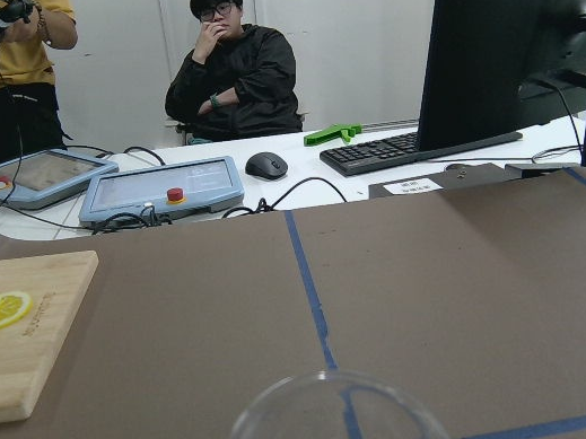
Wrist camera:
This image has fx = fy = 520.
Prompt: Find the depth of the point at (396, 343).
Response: About 17.6in from the camera.

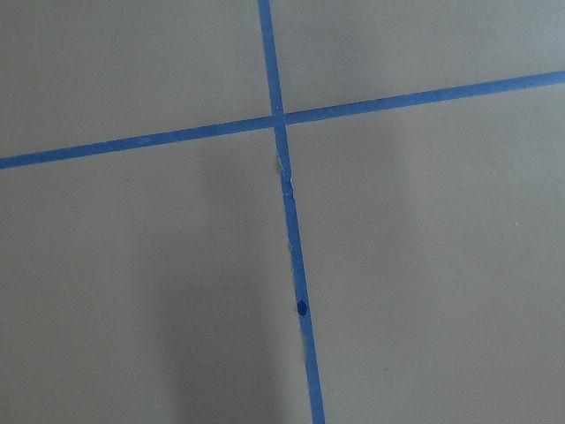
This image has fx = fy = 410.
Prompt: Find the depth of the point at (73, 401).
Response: About 13.8in from the camera.

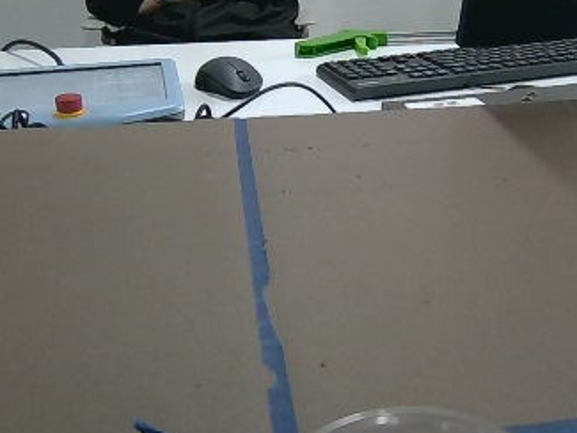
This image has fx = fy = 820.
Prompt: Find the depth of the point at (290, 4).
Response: About 79.4in from the camera.

